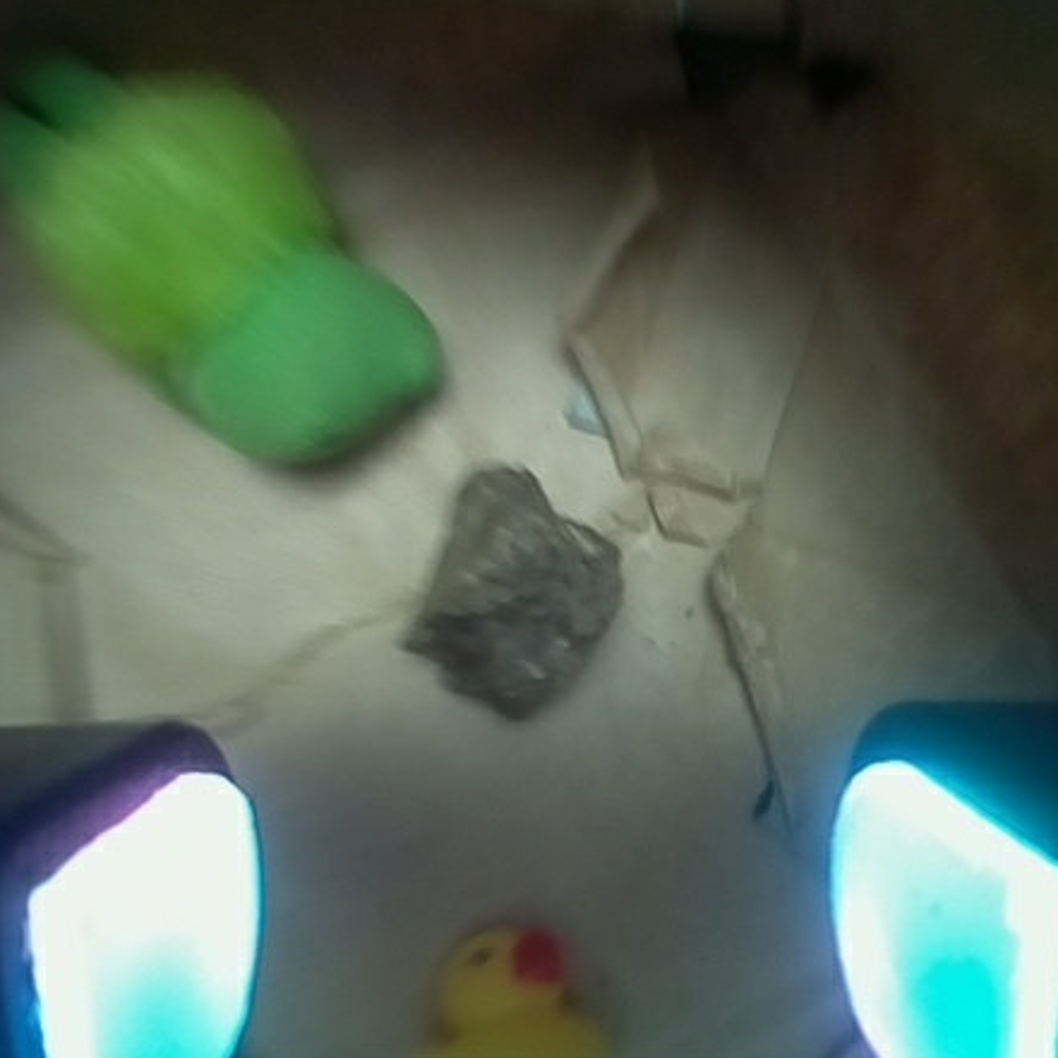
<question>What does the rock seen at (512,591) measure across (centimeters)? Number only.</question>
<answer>3.1</answer>
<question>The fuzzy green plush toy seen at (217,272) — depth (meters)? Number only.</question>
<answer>0.109</answer>
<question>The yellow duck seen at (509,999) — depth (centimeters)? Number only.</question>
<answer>12.0</answer>
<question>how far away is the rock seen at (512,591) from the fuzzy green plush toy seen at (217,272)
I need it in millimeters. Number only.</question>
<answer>65</answer>
